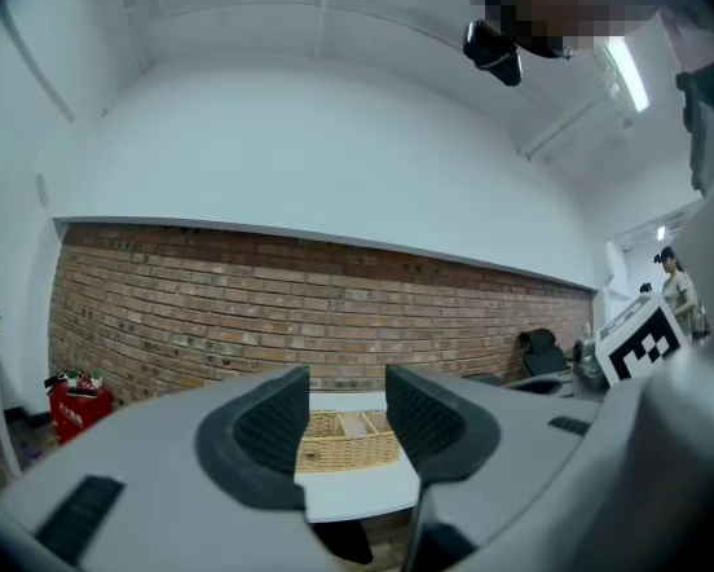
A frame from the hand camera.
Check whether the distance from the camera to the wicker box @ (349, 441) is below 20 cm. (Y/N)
N
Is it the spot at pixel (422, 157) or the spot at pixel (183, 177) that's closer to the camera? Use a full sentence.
Comparing how far the spot at pixel (422, 157) and the spot at pixel (183, 177) are from the camera, the nearer is the spot at pixel (183, 177).
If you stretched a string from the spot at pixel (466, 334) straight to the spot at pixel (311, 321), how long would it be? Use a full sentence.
The segment joining the spot at pixel (466, 334) and the spot at pixel (311, 321) has a length of 84.7 cm.
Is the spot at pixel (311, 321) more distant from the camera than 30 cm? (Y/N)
Y
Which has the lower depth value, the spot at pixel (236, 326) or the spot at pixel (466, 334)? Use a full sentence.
Between the spot at pixel (236, 326) and the spot at pixel (466, 334), the one more in the foreground is the spot at pixel (236, 326).
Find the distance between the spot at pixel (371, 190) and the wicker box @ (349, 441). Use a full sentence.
distance from the spot at pixel (371, 190) to the wicker box @ (349, 441) is roughly 92.1 cm
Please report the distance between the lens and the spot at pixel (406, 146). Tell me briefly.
The depth of the spot at pixel (406, 146) is 97.0 cm.
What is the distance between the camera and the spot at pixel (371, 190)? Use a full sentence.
From where the picture was taken, the spot at pixel (371, 190) is about 85.0 cm away.
